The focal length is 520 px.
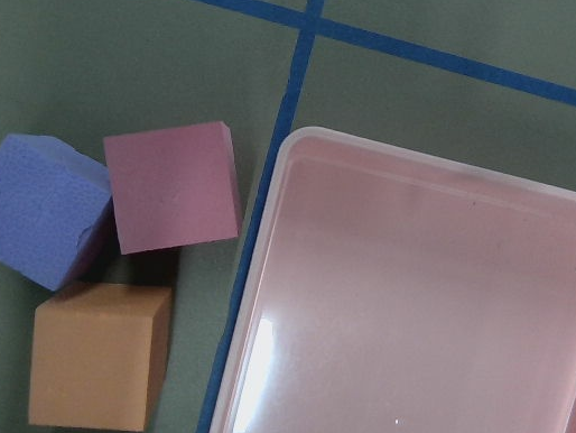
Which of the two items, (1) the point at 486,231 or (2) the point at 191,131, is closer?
(2) the point at 191,131

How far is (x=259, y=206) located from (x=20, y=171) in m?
0.135

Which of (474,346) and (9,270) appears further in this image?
(474,346)

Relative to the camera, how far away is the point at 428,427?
0.349 metres

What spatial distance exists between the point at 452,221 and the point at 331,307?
96 mm

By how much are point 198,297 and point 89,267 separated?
69 millimetres

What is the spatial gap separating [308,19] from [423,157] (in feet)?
0.454

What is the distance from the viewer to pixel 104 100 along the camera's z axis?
31.3 cm

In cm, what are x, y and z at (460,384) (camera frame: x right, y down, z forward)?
(11.4, 11.1, 34.6)

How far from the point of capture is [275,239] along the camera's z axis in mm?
328

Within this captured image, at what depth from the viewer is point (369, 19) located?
31.5cm

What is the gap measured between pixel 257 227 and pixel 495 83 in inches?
6.94

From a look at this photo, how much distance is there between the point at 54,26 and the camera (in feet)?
1.005

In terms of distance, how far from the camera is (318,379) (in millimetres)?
341

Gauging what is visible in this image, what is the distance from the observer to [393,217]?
331mm

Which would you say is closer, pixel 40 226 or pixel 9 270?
pixel 40 226

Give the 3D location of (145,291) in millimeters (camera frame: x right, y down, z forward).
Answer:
(-87, 45, 317)

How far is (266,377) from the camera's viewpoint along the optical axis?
339mm

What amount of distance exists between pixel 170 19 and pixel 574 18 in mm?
252

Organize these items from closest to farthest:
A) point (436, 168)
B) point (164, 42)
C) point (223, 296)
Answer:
point (436, 168)
point (164, 42)
point (223, 296)

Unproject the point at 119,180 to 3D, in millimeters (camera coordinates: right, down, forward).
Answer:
(-84, -18, 258)

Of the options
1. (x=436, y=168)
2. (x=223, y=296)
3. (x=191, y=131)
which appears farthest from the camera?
(x=223, y=296)

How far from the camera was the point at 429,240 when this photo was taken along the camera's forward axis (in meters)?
0.334
